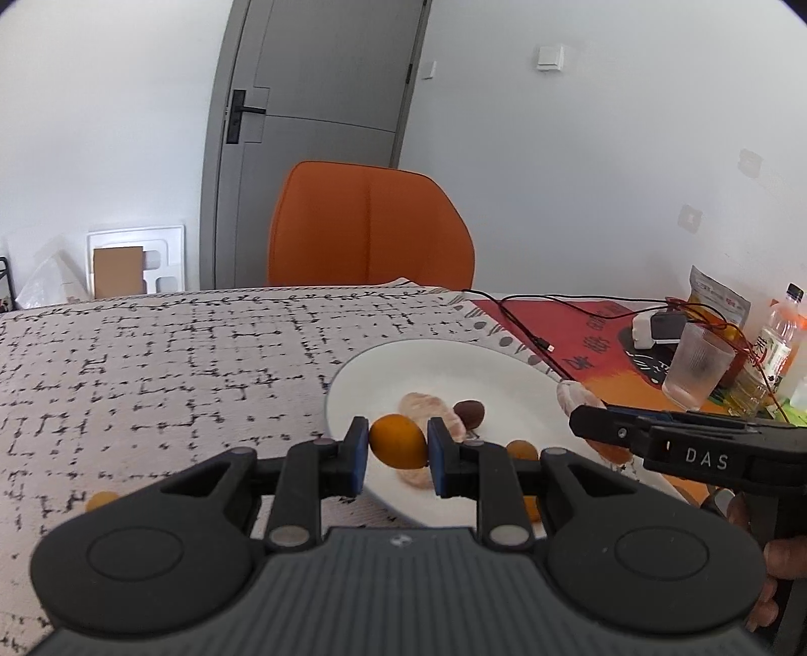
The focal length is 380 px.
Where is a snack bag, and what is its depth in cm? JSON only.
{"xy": [718, 299], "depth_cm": 48.8}
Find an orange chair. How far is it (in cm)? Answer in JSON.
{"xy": [370, 235], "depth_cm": 78.2}
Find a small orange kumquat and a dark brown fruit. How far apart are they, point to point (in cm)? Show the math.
Small orange kumquat: pixel (397, 440), depth ~ 13.5 cm
Dark brown fruit: pixel (468, 411), depth ~ 27.3 cm
Gap in the image plane ~ 5.4 cm
Depth gap = 27.3 - 13.5 = 13.8 cm
Total distance = sqrt(gap in the image plane**2 + depth gap**2) = sqrt(5.4**2 + 13.8**2) = 14.8 cm
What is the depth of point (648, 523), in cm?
5.4
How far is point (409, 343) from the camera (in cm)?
31.6
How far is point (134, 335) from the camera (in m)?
0.303
